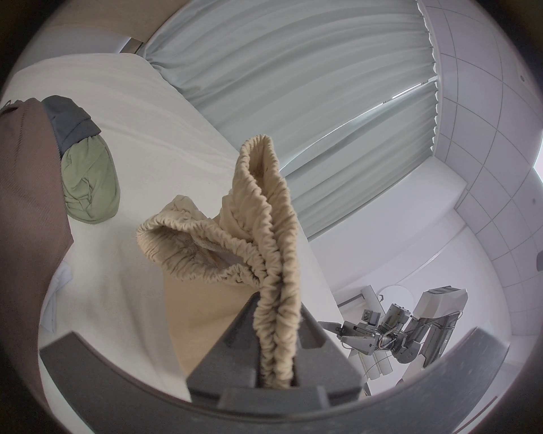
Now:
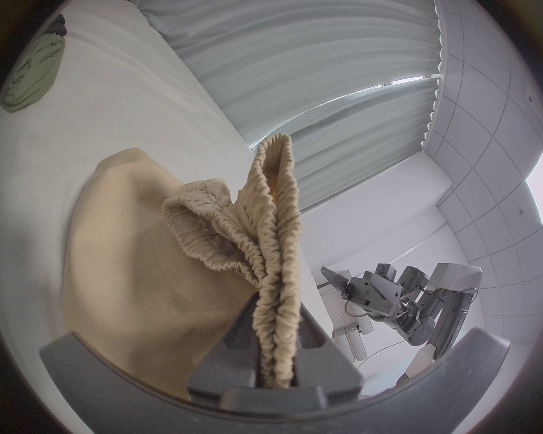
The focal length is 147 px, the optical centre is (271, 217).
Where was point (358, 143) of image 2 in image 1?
[367, 162]
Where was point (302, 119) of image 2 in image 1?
[311, 150]
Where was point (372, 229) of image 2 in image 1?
[390, 243]
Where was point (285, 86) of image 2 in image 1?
[292, 124]
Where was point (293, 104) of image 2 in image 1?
[301, 138]
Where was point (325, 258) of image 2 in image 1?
[346, 276]
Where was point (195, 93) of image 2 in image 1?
[217, 149]
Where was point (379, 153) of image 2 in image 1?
[389, 167]
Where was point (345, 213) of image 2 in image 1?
[362, 230]
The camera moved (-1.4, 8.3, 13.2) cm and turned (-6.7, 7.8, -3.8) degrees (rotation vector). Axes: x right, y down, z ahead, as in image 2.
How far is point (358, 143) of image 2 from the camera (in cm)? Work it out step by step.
Same point in image 1: (367, 162)
Lens distortion: too large to triangulate
Depth by eye ≈ 136.0 cm
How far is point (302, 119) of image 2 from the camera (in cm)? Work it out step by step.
Same point in image 1: (311, 150)
Lens distortion: too large to triangulate
Depth by eye ≈ 104.6 cm
